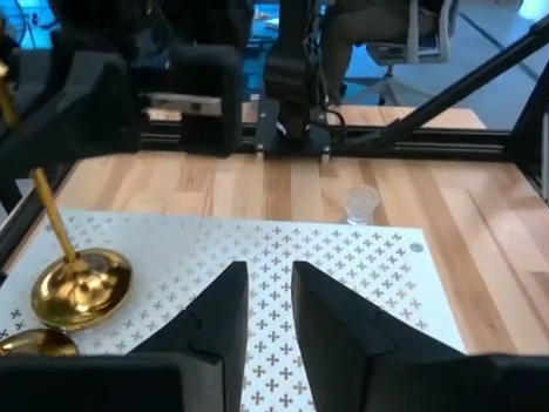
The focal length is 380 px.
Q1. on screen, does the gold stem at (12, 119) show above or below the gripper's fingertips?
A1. above

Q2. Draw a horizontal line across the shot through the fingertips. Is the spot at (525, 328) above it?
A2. no

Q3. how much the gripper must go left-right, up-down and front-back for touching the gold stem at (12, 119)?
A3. 5 inches left / 1 inch up / 4 inches forward

